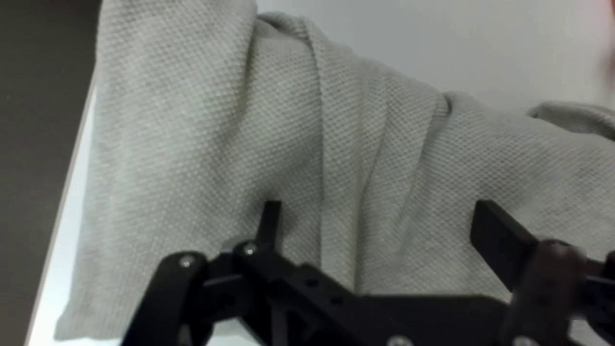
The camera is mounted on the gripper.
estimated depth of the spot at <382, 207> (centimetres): 17
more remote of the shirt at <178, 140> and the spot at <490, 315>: shirt at <178, 140>
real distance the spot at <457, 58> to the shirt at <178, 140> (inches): 8
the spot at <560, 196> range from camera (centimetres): 17
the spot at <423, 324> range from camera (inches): 3
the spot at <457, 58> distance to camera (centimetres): 24
